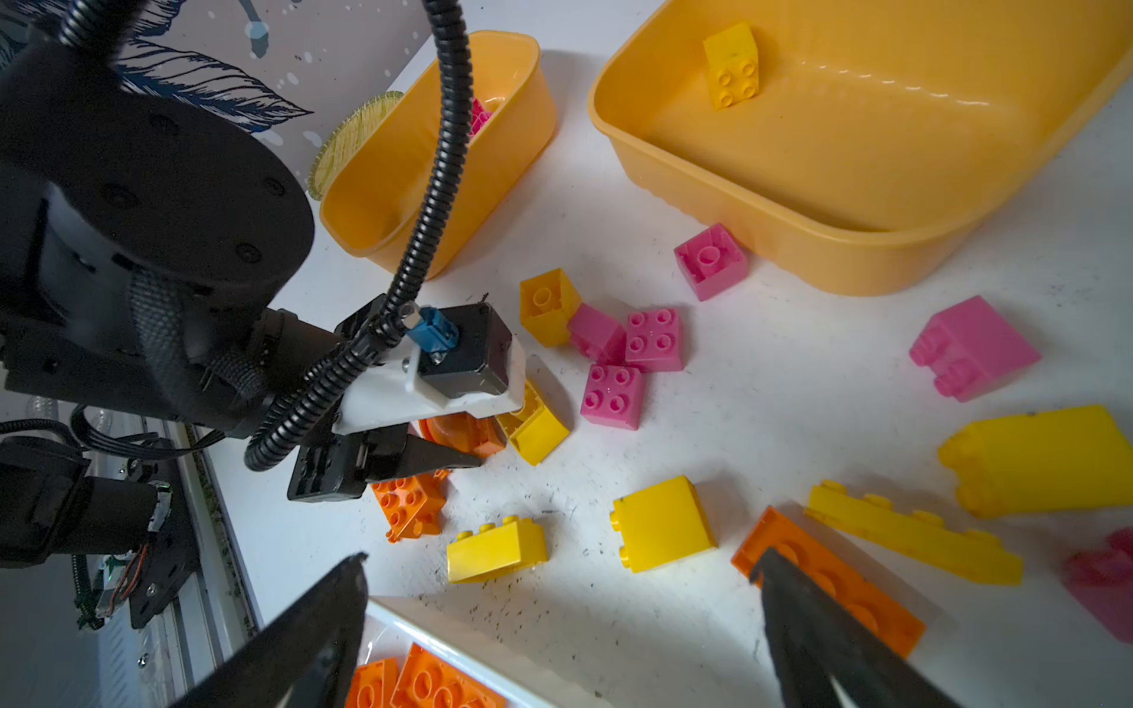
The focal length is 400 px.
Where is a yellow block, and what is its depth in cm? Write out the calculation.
Location: (969, 554)
Edge pixels: (909, 556), (925, 512)
Apparent size = sqrt((925 - 909)**2 + (556 - 512)**2) = 47 px
Physical size ~ 1.7 cm
Distance = focal length * physical size / apparent size = 400 * 1.7 / 47 = 14.5 cm
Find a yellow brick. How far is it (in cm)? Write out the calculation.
Location: (658, 520)
Edge pixels: (622, 537), (702, 510)
Apparent size = sqrt((702 - 622)**2 + (537 - 510)**2) = 84 px
Physical size ~ 4.0 cm
Distance = focal length * physical size / apparent size = 400 * 4.0 / 84 = 19.0 cm
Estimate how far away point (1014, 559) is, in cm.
13.7
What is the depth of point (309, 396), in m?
0.154
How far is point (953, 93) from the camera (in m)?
0.233
